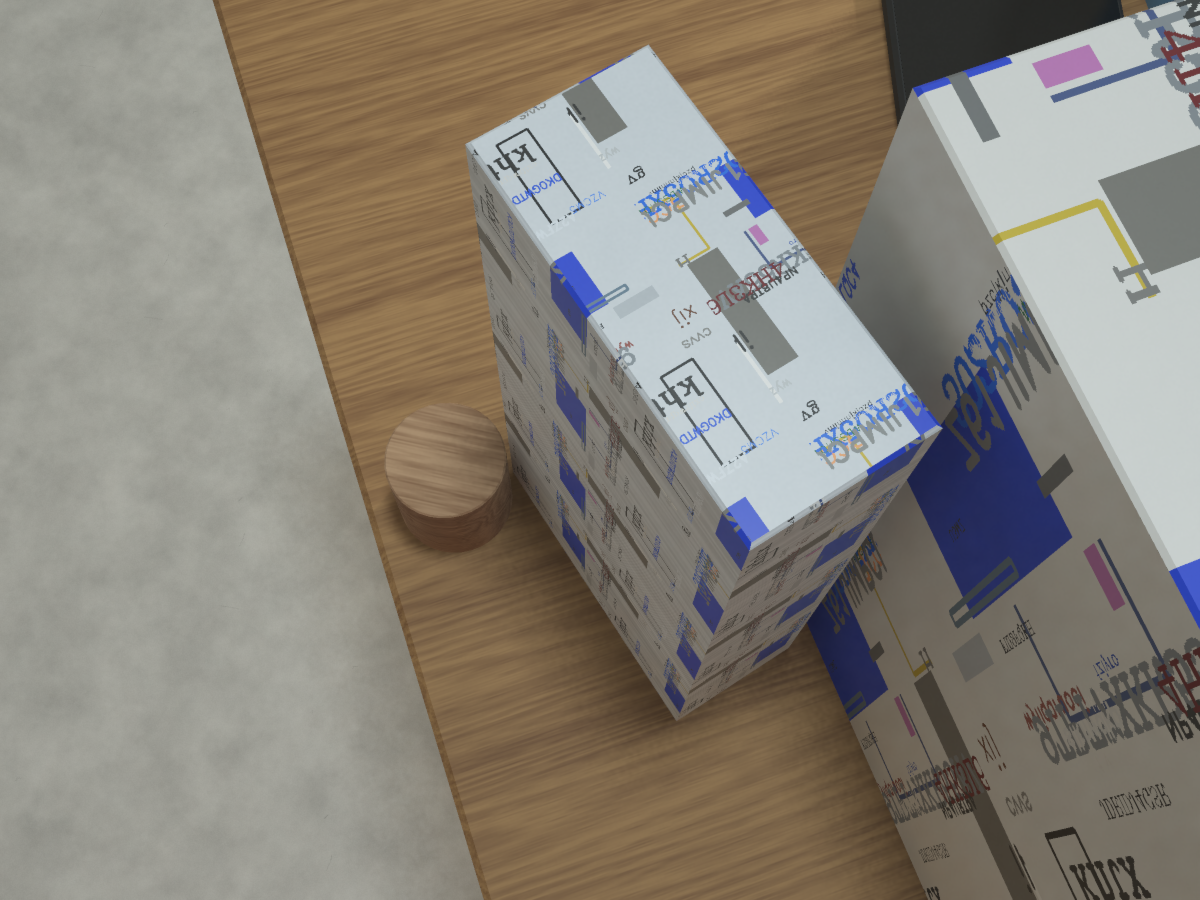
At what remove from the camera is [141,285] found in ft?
4.45

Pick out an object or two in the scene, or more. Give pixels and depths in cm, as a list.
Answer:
- cylinder (449, 476): 37.2 cm

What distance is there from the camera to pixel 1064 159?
206mm

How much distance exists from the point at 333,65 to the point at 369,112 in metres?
0.02

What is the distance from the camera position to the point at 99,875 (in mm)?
1177

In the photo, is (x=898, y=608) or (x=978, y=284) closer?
(x=978, y=284)

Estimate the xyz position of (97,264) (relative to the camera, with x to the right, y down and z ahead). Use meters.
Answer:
(-0.486, -0.179, 1.363)

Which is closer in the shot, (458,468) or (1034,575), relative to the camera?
(1034,575)

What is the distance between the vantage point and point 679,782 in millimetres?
382

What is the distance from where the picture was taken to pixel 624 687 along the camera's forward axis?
390 millimetres

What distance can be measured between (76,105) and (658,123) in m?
1.33

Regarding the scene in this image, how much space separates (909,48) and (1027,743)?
0.26 metres

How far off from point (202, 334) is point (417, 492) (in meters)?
1.03

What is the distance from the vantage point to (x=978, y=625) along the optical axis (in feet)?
0.86

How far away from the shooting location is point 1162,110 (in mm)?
209

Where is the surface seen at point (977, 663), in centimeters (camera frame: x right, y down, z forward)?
(7.3, 4.1, 27.1)

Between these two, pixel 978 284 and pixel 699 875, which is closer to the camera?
pixel 978 284

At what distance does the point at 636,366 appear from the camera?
227mm
